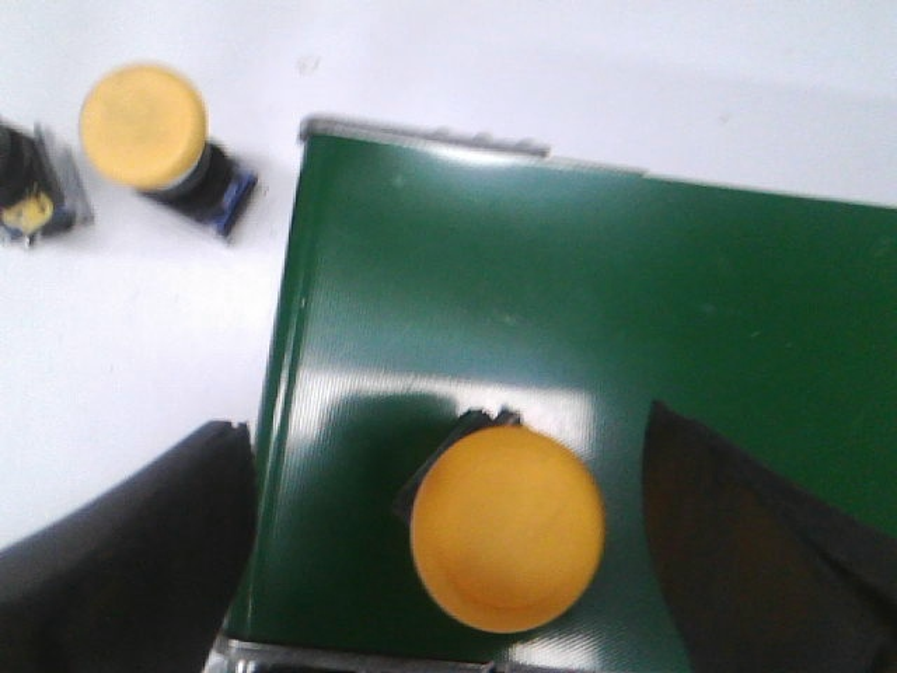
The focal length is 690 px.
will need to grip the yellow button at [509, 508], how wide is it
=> About 3.8 centimeters
